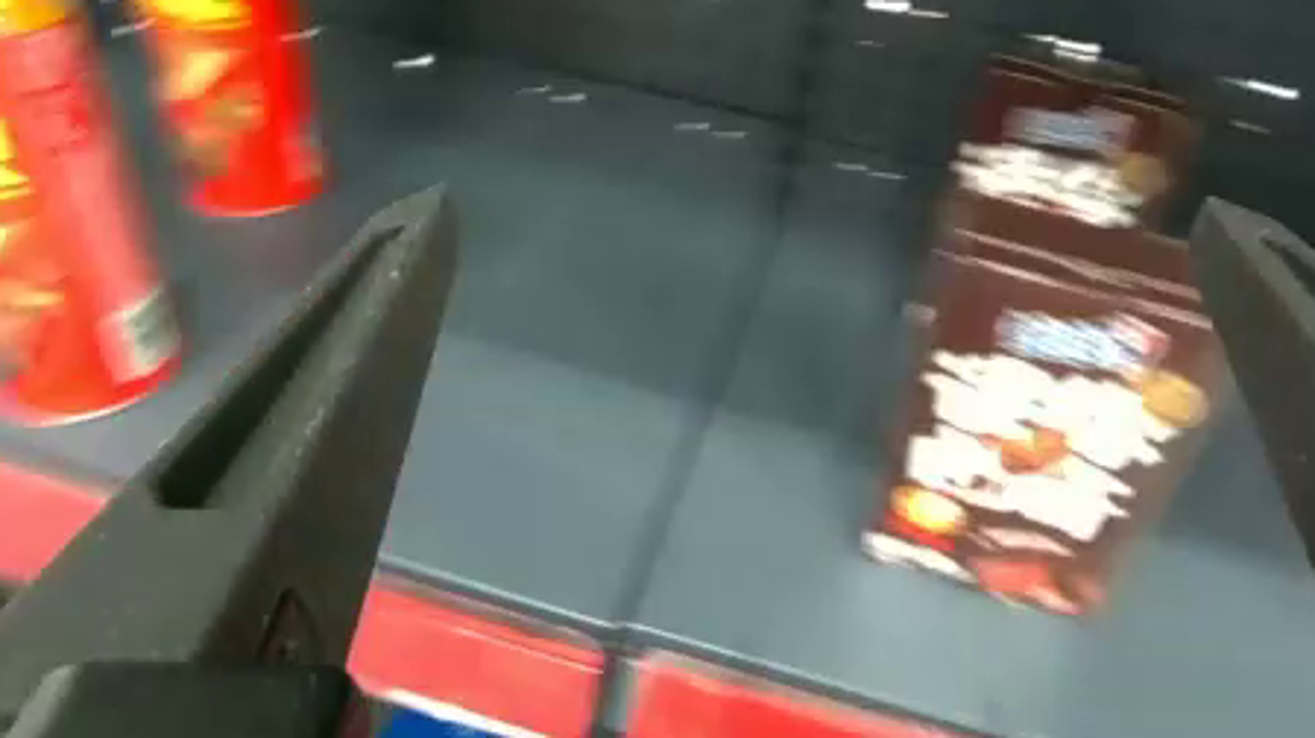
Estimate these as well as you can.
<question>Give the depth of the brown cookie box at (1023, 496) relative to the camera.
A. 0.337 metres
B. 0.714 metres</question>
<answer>A</answer>
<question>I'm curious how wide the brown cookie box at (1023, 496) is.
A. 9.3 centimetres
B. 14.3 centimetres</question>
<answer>A</answer>
